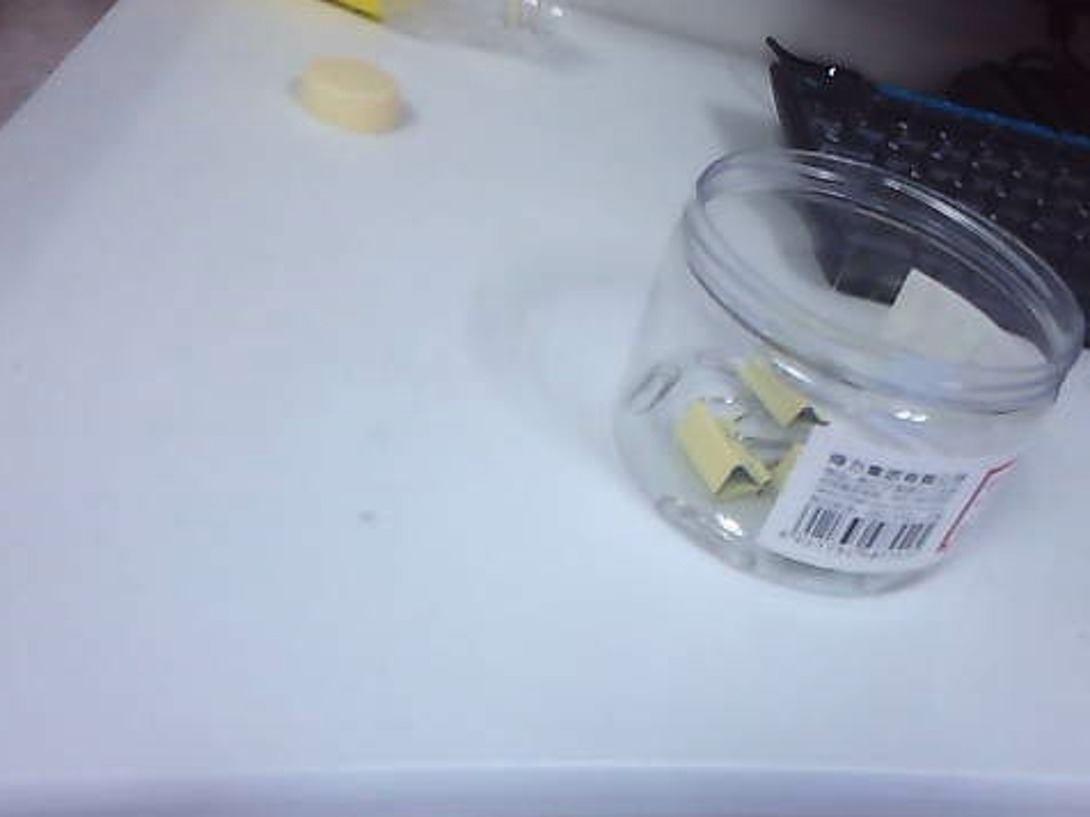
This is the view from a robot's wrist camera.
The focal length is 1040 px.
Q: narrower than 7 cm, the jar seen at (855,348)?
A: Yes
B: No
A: B
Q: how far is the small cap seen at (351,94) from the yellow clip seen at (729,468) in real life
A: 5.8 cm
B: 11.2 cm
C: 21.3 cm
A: C
